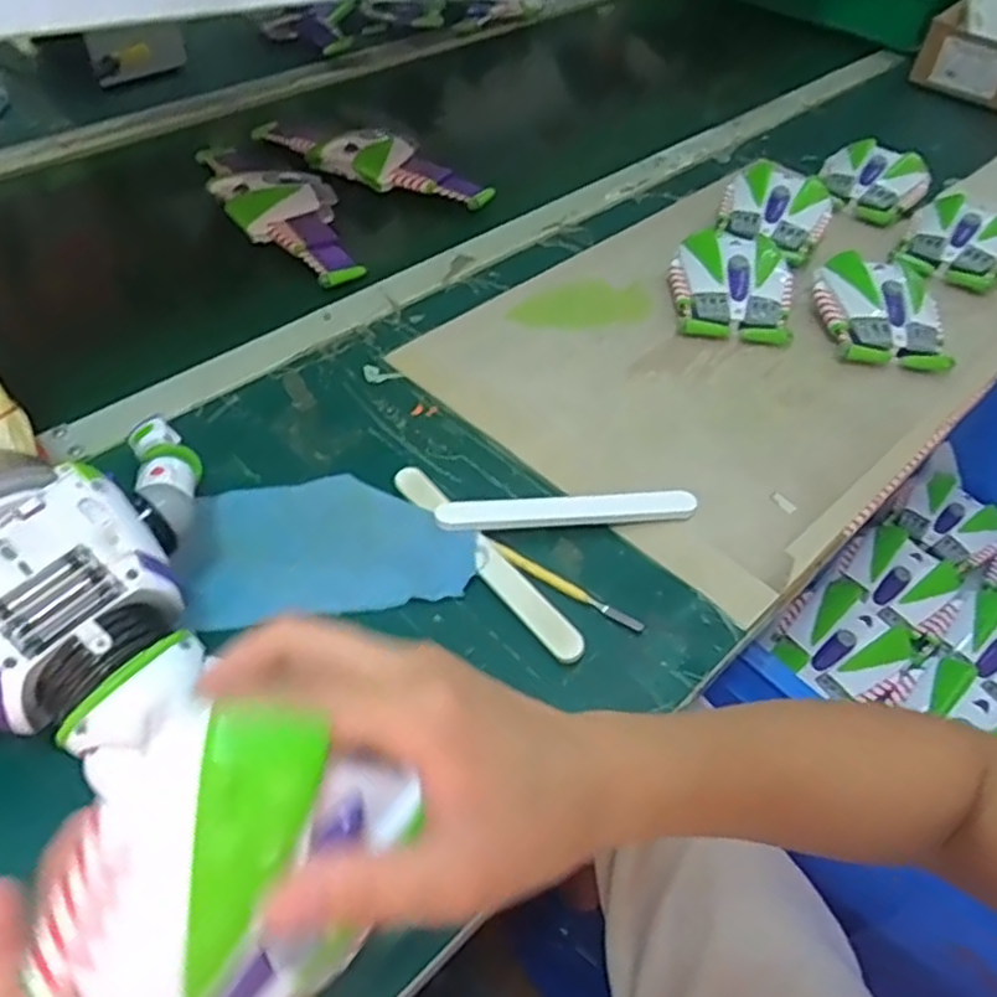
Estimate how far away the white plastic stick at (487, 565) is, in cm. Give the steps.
Endpoints: (399, 470), (579, 657)
Real size ≈ 16.5 cm
Size in the image = √((579 − 399)² + (657 − 470)²) = 260 px
Focal length ≈ 780 px
Depth = focal length × real size ÷ size in the image = 780 × 16.5 ÷ 260 = 49.5 cm
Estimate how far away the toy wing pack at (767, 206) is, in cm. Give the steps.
Endpoints: (728, 184), (823, 234)
Real size ≈ 10.9 cm
Size in the image = √((823 − 728)² + (234 − 184)²) = 107 px
Depth = focal length × real size ÷ size in the image = 780 × 10.9 ÷ 107 = 79.5 cm
